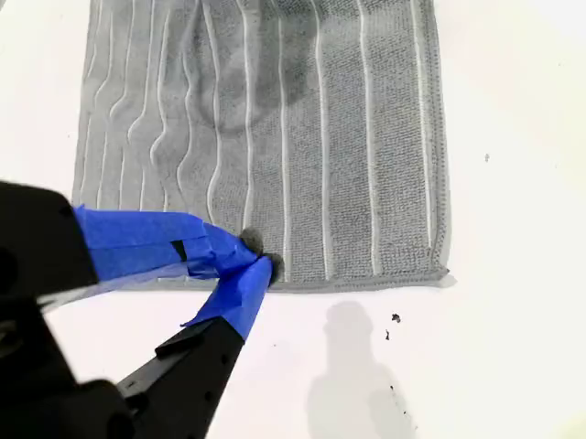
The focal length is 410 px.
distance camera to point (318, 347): 18.7 centimeters
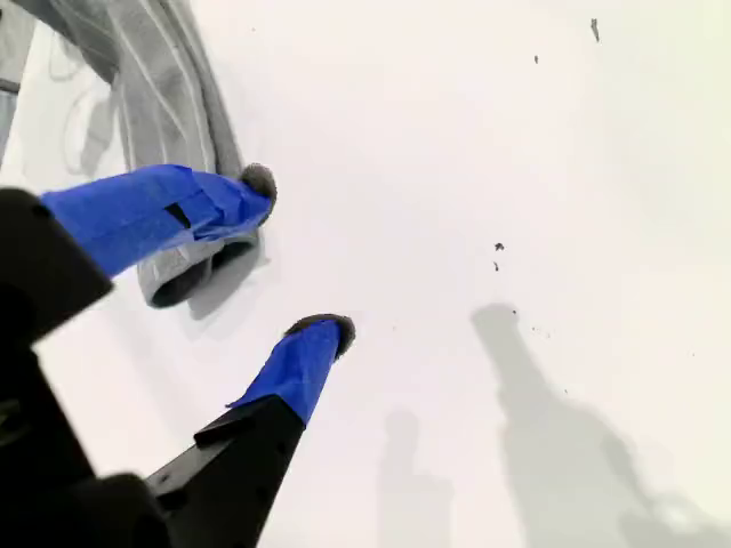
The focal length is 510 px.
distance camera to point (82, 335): 44.8 centimeters
